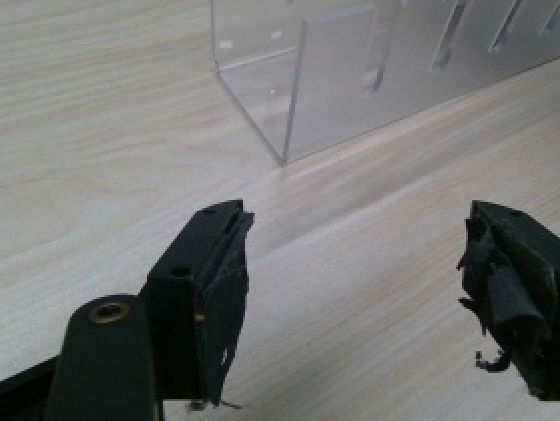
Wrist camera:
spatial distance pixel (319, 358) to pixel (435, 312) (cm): 4.7
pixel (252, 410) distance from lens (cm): 13.4
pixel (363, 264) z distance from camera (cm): 16.4
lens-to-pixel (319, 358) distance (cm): 14.4
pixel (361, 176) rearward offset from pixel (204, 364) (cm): 11.3
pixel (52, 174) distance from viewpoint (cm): 17.6
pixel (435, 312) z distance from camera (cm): 15.5
